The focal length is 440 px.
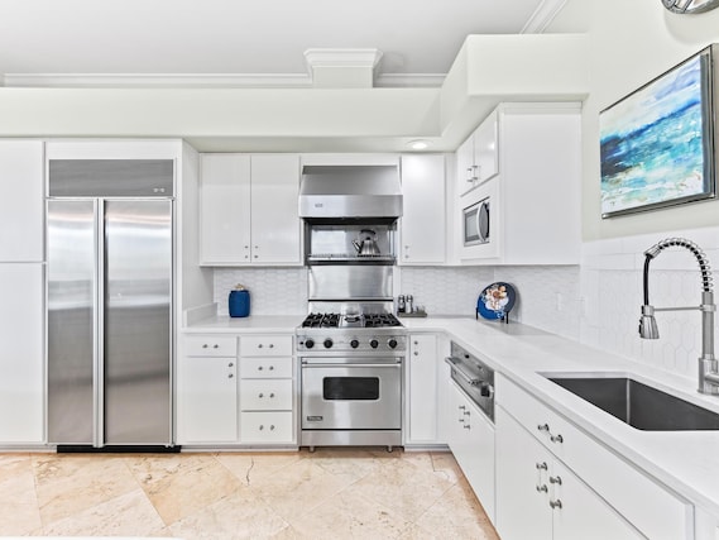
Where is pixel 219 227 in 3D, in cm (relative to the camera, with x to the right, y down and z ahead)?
(-111, -34, 343)

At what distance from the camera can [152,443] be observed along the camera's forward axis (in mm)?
3045

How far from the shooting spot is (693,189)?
1622 mm

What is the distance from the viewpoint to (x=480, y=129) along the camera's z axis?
2.73 meters

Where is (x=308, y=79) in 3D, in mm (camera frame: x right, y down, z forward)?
(-413, -1555, 3544)

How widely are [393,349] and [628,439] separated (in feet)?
6.69

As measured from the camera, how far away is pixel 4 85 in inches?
139

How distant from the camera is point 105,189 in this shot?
3.04 m

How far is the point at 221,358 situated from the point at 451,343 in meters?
1.61

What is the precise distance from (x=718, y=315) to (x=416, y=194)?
2217 mm

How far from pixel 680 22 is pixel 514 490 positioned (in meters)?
1.97

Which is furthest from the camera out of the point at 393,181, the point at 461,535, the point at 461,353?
the point at 393,181

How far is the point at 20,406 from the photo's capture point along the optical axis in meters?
3.04

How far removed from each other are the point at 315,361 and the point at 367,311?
83cm

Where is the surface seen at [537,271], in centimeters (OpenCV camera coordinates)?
(121, 1, 298)

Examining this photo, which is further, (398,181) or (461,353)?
(398,181)

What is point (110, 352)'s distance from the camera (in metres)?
3.03

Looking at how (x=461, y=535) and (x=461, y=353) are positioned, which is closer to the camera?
(x=461, y=535)

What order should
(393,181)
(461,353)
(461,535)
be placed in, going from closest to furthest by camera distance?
(461,535), (461,353), (393,181)

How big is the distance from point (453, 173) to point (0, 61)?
141 inches

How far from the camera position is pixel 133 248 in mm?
3039

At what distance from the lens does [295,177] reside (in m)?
3.46
